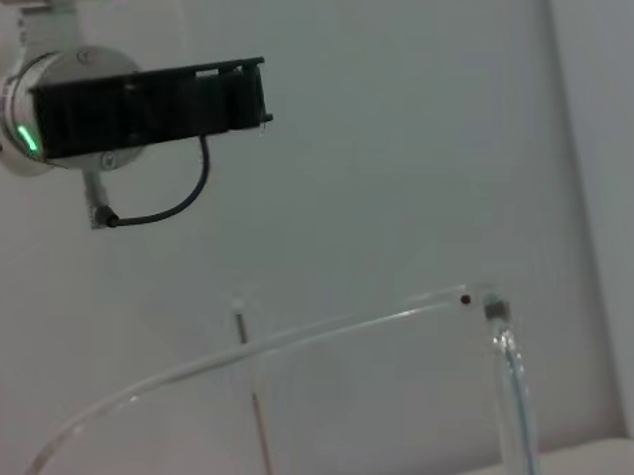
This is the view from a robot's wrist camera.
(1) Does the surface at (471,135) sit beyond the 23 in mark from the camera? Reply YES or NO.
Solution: YES.
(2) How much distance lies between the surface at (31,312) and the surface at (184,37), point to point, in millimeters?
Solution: 301 mm.
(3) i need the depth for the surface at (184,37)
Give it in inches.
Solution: 31.4 in.
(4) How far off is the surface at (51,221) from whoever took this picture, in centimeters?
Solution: 78.8 cm.
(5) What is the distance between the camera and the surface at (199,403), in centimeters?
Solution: 83.0 cm.
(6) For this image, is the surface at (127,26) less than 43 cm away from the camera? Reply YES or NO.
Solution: NO.
